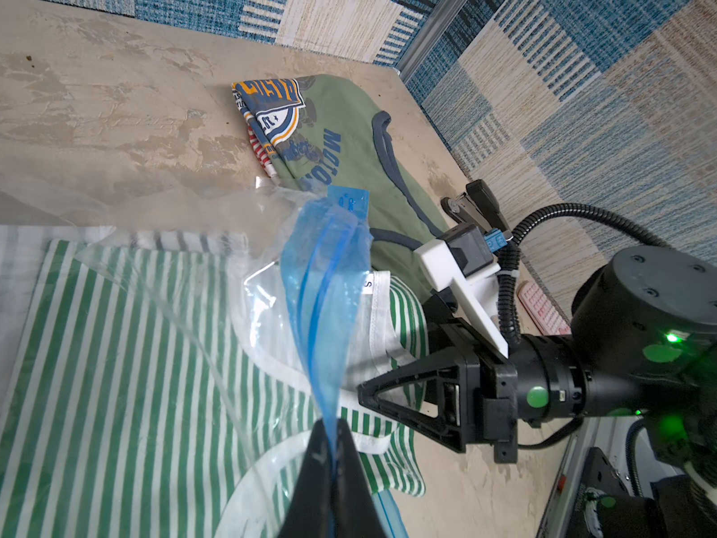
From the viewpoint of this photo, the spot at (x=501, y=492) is 34.9 centimetres away.
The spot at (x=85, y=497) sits 14.4 centimetres from the camera.
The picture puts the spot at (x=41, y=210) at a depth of 20.4 centimetres.
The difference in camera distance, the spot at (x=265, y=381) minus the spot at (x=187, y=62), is -13.3 centimetres.
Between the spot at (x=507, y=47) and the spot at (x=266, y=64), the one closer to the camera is the spot at (x=266, y=64).
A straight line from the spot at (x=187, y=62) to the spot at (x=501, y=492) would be 59.7 centimetres long.
